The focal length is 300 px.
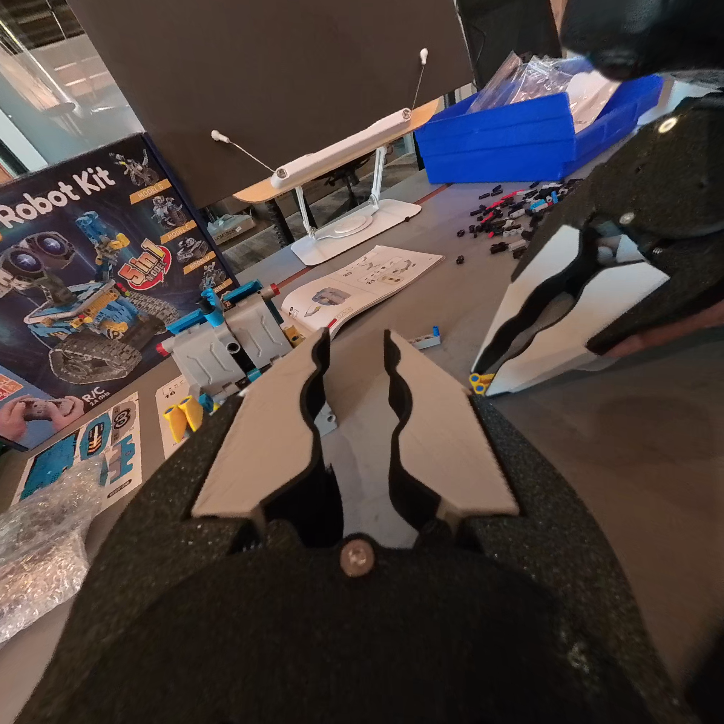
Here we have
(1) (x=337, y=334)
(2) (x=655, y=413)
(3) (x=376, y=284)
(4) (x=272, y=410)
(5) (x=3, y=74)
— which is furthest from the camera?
(5) (x=3, y=74)

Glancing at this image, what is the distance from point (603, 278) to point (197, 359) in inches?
8.42

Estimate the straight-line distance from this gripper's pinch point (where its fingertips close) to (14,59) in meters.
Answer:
4.310

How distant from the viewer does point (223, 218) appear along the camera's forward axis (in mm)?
3792

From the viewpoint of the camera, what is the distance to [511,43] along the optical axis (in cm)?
125.4

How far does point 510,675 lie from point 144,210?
1.502ft

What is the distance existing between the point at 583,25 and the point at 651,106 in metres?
0.553

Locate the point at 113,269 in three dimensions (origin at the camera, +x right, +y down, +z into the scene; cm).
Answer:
(-28.3, -10.5, 34.6)

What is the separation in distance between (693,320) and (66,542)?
0.374 metres

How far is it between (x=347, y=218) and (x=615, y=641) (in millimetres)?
650

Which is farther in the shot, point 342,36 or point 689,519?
point 342,36

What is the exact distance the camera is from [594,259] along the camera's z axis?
16.9cm

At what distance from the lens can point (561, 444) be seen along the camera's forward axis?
17.4cm

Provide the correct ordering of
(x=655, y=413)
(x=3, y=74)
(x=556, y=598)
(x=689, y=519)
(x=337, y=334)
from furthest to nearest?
1. (x=3, y=74)
2. (x=337, y=334)
3. (x=655, y=413)
4. (x=689, y=519)
5. (x=556, y=598)

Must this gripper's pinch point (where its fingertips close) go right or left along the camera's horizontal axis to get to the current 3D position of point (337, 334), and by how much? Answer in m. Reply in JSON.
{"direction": "left", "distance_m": 0.027}

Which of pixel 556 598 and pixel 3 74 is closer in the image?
pixel 556 598

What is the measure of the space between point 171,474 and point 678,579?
190 millimetres

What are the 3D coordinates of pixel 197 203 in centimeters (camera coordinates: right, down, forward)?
(-21.3, -20.5, 39.3)

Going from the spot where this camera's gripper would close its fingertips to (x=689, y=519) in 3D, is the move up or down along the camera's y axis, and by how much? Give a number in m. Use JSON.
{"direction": "down", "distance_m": 0.084}

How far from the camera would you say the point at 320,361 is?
118mm

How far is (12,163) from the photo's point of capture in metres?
0.981

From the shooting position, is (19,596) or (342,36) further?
(342,36)

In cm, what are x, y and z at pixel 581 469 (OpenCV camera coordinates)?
(11.7, 5.7, 16.2)

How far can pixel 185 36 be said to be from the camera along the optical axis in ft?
1.156

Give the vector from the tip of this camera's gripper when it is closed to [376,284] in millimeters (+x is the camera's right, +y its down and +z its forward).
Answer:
(18, -80, 218)

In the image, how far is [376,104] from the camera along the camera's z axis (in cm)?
41.2

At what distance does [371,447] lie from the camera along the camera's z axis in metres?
0.214
